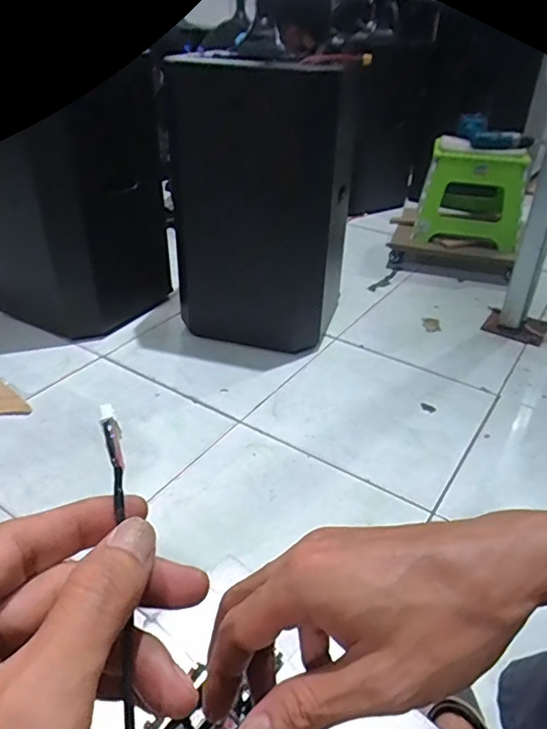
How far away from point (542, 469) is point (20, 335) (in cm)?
114.9

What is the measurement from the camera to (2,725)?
4.55 inches

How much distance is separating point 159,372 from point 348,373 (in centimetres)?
41.7

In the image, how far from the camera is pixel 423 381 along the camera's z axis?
1.185 m

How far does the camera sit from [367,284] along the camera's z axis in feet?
5.208

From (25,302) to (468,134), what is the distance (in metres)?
1.286

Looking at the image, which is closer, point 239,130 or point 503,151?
point 239,130

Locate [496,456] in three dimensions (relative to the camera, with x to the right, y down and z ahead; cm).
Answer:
(40.7, 16.9, 99.3)

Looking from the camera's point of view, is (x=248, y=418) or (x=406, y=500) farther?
(x=248, y=418)

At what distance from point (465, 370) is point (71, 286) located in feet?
2.905

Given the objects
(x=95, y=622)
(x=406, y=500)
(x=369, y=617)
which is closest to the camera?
(x=95, y=622)

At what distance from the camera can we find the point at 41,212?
1.093 metres

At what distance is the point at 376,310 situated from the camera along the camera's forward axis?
4.550 ft

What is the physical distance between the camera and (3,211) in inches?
45.01

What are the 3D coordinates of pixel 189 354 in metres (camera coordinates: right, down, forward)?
(-0.192, -0.024, 1.242)

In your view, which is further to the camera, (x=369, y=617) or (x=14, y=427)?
(x=14, y=427)

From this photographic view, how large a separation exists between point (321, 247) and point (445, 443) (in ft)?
1.510

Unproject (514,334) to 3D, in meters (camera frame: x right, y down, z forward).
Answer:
(0.604, -0.076, 1.363)

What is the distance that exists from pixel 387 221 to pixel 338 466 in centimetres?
101.9

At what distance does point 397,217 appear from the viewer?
5.550 ft

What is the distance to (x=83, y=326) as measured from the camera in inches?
48.79

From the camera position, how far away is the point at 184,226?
115.4 cm

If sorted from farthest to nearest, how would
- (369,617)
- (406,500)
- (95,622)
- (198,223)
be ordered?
(198,223) > (406,500) > (369,617) > (95,622)
